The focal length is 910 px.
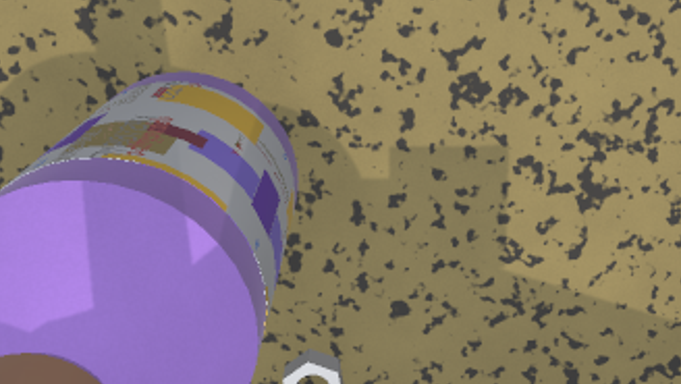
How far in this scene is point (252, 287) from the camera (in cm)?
19.7

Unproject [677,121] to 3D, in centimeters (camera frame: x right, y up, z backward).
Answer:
(11.0, 2.3, -29.1)

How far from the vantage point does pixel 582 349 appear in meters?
0.32

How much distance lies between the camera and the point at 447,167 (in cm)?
29.8

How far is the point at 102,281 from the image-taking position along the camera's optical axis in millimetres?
173

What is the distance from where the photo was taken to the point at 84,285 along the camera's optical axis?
172 millimetres

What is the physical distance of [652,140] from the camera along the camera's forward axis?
0.961 ft

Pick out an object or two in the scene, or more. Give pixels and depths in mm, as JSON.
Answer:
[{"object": "bottle", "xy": [104, 308], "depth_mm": 171}]

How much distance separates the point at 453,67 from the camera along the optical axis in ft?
0.94

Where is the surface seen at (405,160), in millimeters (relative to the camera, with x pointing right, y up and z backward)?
(22, 10, -298)

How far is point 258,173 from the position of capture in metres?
0.24
